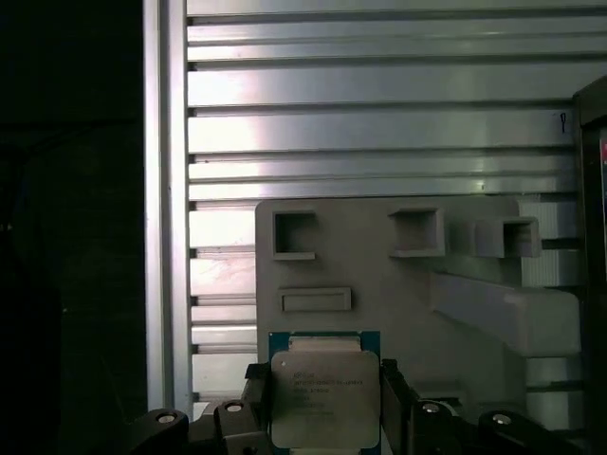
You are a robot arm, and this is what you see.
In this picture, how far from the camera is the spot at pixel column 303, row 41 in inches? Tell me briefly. Around 12.6 inches.
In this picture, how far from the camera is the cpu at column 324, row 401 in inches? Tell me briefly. Around 5.8 inches.
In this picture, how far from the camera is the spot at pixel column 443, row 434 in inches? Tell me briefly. Around 3.8 inches.
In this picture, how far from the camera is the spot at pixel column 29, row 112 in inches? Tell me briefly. Around 45.1 inches.
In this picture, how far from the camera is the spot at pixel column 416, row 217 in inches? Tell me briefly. Around 12.0 inches.
